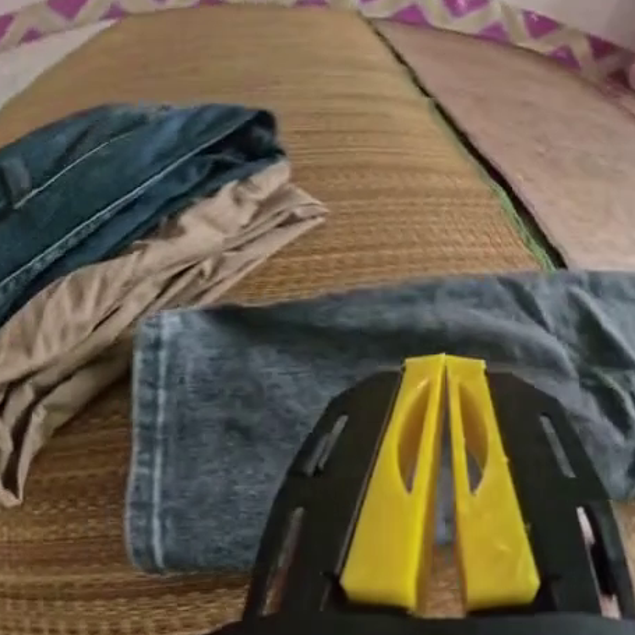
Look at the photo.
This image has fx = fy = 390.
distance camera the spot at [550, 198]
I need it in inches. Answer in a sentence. In camera coordinates, the spot at [550, 198] has a depth of 21.8 inches.
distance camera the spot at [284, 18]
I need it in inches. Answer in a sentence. In camera coordinates, the spot at [284, 18] has a depth of 50.8 inches.
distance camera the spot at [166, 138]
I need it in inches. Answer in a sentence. In camera coordinates, the spot at [166, 138] has a depth of 14.5 inches.
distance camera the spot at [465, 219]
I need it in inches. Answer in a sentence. In camera coordinates, the spot at [465, 219] has a depth of 19.0 inches.
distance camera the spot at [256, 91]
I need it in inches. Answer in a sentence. In camera coordinates, the spot at [256, 91] has a depth of 29.4 inches.
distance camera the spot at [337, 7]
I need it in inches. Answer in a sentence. In camera coordinates, the spot at [337, 7] has a depth of 60.0 inches.
